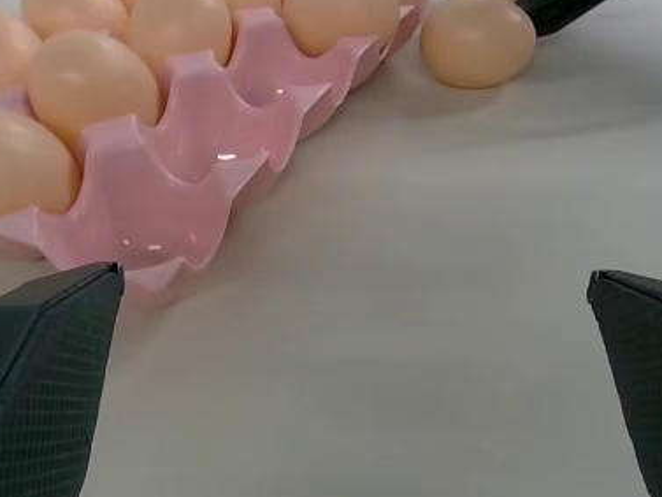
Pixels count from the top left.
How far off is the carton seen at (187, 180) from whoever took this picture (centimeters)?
Approximately 19.8 centimeters.
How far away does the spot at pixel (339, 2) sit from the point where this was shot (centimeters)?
About 25.2 centimeters.
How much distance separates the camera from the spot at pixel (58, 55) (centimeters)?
The camera is 18.8 centimeters from the spot at pixel (58, 55).
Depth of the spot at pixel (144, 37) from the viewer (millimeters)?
About 218 millimeters from the camera.
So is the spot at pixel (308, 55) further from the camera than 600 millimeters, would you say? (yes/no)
no
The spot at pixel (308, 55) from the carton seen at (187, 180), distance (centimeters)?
Best guess: 8.2 centimeters.
